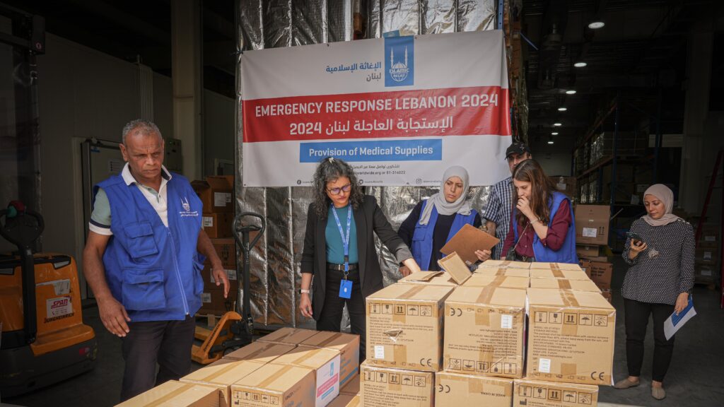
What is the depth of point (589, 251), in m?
3.686
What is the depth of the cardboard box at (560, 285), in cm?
153.6
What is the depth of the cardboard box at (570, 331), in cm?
120.5
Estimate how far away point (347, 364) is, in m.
1.965
